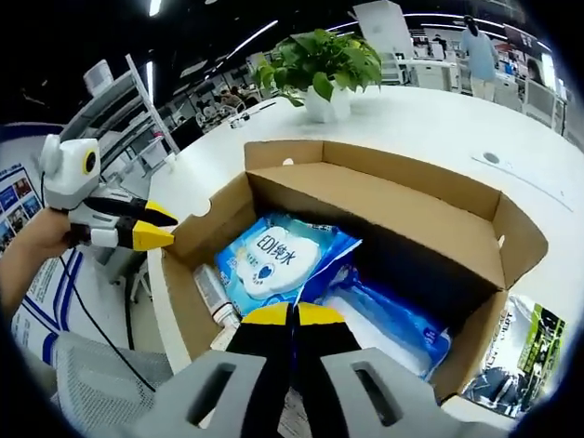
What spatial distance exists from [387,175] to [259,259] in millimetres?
202

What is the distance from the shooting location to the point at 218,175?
0.537 m

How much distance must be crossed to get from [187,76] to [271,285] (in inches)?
275.35

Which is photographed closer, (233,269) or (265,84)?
(233,269)

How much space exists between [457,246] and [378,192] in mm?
106

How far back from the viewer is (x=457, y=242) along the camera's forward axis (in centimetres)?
9.7

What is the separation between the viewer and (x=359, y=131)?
42.5cm

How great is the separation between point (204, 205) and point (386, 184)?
1.278ft

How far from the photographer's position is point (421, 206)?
159 mm

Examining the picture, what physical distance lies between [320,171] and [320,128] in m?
0.322

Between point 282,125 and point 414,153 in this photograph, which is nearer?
point 414,153

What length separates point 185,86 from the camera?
4512 mm

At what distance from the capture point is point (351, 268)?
15.0cm

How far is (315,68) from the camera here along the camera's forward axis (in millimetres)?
383

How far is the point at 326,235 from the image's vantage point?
6.19 inches

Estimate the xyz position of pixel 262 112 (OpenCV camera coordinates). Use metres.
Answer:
(-0.177, -0.643, 1.048)

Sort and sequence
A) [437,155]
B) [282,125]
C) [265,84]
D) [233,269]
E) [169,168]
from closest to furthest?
[233,269] → [437,155] → [265,84] → [282,125] → [169,168]

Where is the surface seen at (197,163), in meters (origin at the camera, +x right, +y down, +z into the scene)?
(-0.409, -0.241, 0.756)

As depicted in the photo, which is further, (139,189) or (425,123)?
(139,189)

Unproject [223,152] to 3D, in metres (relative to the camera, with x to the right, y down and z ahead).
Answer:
(-0.262, -0.253, 0.692)

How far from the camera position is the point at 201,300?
196 mm

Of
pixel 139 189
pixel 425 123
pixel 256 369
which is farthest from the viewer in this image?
pixel 139 189

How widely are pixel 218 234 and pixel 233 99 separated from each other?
5.710 metres
